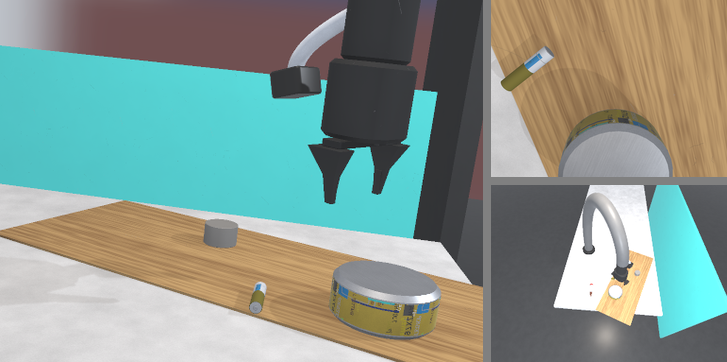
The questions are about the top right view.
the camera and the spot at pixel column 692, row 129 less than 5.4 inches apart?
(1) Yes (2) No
2
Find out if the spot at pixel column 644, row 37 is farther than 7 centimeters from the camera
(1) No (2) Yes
2
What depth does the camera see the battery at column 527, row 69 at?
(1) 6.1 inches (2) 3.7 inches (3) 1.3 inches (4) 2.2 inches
1
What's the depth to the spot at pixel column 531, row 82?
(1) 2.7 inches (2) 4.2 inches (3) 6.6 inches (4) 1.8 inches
3
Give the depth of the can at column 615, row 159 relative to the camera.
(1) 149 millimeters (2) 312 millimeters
1
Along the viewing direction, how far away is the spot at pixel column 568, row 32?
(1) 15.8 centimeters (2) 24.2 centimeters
1
